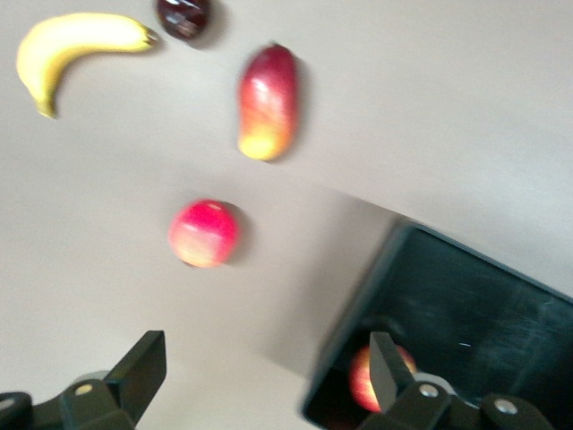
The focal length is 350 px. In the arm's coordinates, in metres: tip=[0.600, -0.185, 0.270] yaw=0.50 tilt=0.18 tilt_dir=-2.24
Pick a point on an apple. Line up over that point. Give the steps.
Apple: pixel (203, 232)
Spot straight below the gripper: (318, 234)
Error right in the picture: about -0.121 m
Error up in the picture: about 0.014 m
Picture right, in the arm's axes = (cos(yaw), sin(yaw)) = (cos(0.50), sin(0.50)) = (0.878, 0.479)
Picture up, in the arm's axes = (-sin(yaw), cos(yaw)) = (-0.479, 0.878)
Move = error right * picture right + error up * picture up = -0.121 * (0.878, 0.479) + 0.014 * (-0.479, 0.878) = (-0.113, -0.046) m
New position = tip + move = (0.600, -0.185) + (-0.113, -0.046) = (0.487, -0.231) m
Distance to move = sqrt((-0.113)^2 + (-0.046)^2) = 0.122 m
Lined up to begin with (within 0.02 m)? 0.122 >= 0.02, so no
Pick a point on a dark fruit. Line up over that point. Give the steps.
Dark fruit: pixel (183, 18)
Spot straight below the gripper: (318, 234)
Error right in the picture: about -0.138 m
Error up in the picture: about 0.242 m
Picture right, in the arm's axes = (cos(yaw), sin(yaw)) = (cos(0.50), sin(0.50)) = (0.878, 0.479)
Picture up, in the arm's axes = (-sin(yaw), cos(yaw)) = (-0.479, 0.878)
Move = error right * picture right + error up * picture up = -0.138 * (0.878, 0.479) + 0.242 * (-0.479, 0.878) = (-0.237, 0.146) m
New position = tip + move = (0.600, -0.185) + (-0.237, 0.146) = (0.363, -0.039) m
Distance to move = sqrt((-0.237)^2 + 0.146^2) = 0.278 m
Lined up to begin with (within 0.02 m)? 0.278 >= 0.02, so no
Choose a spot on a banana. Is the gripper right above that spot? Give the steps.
Banana: pixel (64, 38)
Spot straight below the gripper: (318, 234)
Error right in the picture: about -0.295 m
Error up in the picture: about 0.238 m
Picture right, in the arm's axes = (cos(yaw), sin(yaw)) = (cos(0.50), sin(0.50)) = (0.878, 0.479)
Picture up, in the arm's axes = (-sin(yaw), cos(yaw)) = (-0.479, 0.878)
Move = error right * picture right + error up * picture up = -0.295 * (0.878, 0.479) + 0.238 * (-0.479, 0.878) = (-0.373, 0.068) m
New position = tip + move = (0.600, -0.185) + (-0.373, 0.068) = (0.227, -0.117) m
Distance to move = sqrt((-0.373)^2 + 0.068^2) = 0.379 m
Lined up (within 0.02 m)? 0.379 >= 0.02, so no
